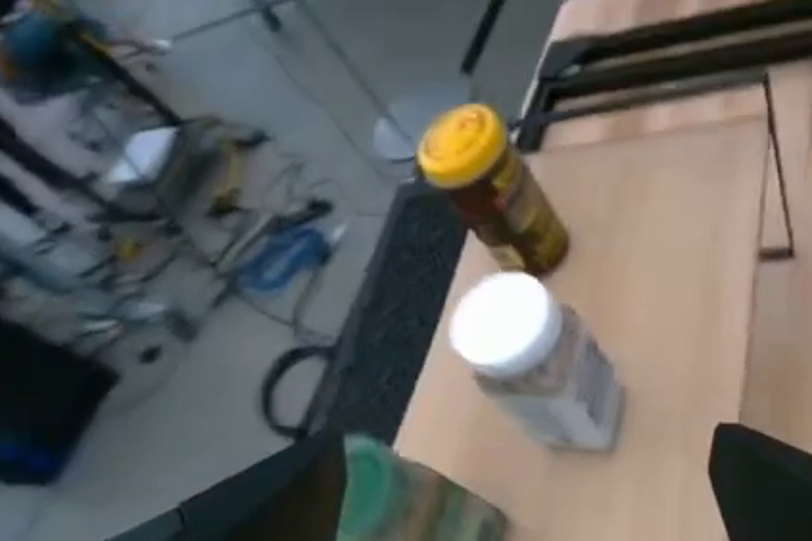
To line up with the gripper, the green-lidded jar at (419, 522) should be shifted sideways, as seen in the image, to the right.
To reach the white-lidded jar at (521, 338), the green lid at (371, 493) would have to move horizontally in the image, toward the right.
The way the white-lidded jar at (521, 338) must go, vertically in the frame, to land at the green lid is down.
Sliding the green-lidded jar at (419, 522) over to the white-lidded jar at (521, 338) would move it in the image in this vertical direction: up.
